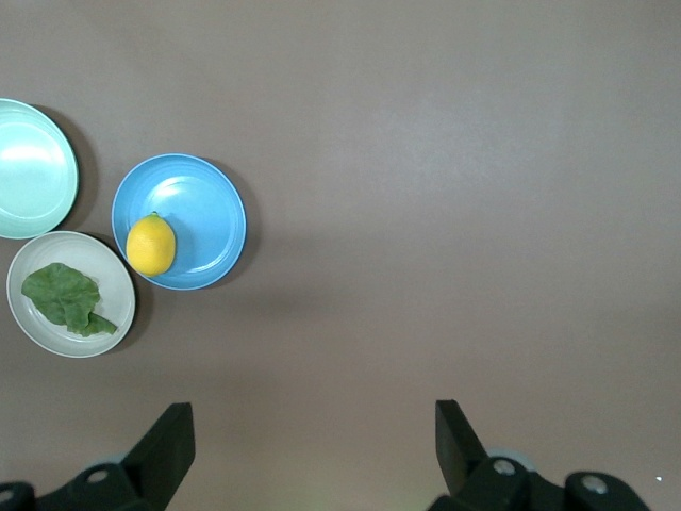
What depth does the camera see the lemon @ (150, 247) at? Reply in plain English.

From the lens, the lemon @ (150, 247) is about 566 mm away.

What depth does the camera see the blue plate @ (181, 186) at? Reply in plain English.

From the lens, the blue plate @ (181, 186) is about 610 mm away.

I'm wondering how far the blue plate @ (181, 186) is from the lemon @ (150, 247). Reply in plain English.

From the lemon @ (150, 247) to the blue plate @ (181, 186) it is 104 mm.

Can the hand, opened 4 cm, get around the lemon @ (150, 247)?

no

